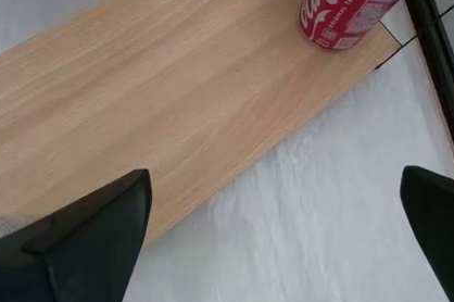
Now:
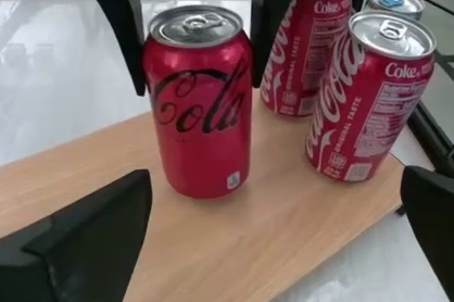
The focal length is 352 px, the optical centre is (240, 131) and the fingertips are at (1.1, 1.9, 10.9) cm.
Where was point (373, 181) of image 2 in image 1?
[356, 47]
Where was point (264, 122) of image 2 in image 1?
out of view
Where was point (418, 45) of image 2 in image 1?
out of view
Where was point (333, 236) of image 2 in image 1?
[322, 96]
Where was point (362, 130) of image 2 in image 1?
[356, 14]
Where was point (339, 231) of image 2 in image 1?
[326, 92]
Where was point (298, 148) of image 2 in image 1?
[292, 16]
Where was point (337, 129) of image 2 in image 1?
[333, 10]
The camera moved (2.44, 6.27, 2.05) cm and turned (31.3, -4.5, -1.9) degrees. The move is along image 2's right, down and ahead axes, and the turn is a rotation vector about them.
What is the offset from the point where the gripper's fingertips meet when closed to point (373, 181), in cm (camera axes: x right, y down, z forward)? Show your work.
Same point in image 1: (356, 47)
Lens distortion: small
Corrected for the turn = (356, 47) rotated by (-31.3, 4.5, 1.9) degrees = (391, 250)
Disparity in y = 250 - 181 = 69 px
Pixels from centre = 250 - 131 = 119 px
Depth = (focal length * move down - pixels from centre * move ahead) / disparity = (352 * 6.27 - 119 * 2.05) / 69 = (2207.04 - 243.95) / 69 = 1963.09 / 69 = 28.5 cm
Right of the camera = (x - centre x) * depth / focal length = (373 - 240) * 28.5 / 352 = 10.8 cm
Down from the camera = (y - centre y) * depth / focal length = (181 - 131) * 28.5 / 352 = 4.0 cm
From the fingertips = (right, down, depth) - fingertips = (10.8, 4.0, 28.5) - (1.1, 1.9, 10.9) = (9.7, 2.1, 17.6) cm
Is that point where the fingertips would close? no
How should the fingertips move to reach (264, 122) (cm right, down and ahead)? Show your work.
Same point in image 1: out of view, so can't triangulate
Depth ≈ 33.5 cm
Right of the camera = (x - centre x) * depth / focal length = (264 - 240) * 33.5 / 352 = 2.3 cm
Down from the camera = (y - centre y) * depth / focal length = (122 - 131) * 33.5 / 352 = -0.9 cm
From the fingertips = (right, down, depth) - fingertips = (2.3, -0.9, 33.5) - (1.1, 1.9, 10.9) = (1.2, -2.8, 22.6) cm
Is that point where the fingertips would close? no
